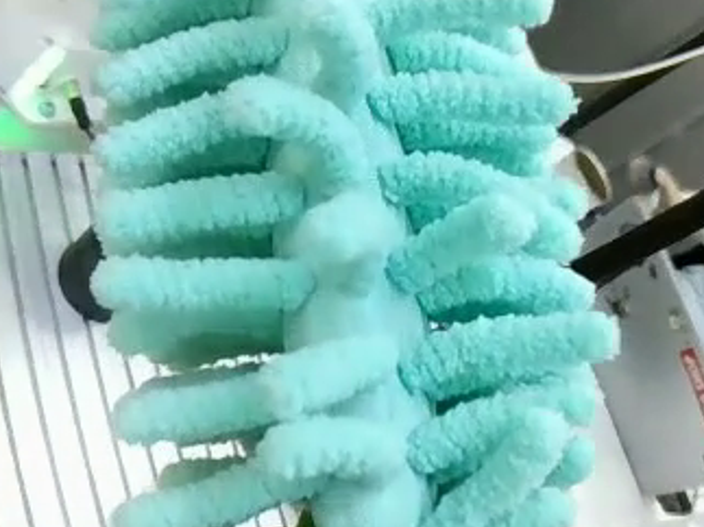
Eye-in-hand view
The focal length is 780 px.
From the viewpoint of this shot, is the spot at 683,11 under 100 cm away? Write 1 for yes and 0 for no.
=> 0
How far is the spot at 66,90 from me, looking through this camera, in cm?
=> 63.9 cm
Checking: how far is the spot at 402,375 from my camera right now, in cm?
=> 10.0 cm
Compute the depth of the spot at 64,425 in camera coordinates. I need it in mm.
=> 543 mm
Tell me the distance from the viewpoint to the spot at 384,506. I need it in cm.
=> 9.4 cm
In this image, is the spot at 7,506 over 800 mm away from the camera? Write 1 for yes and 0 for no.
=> 0
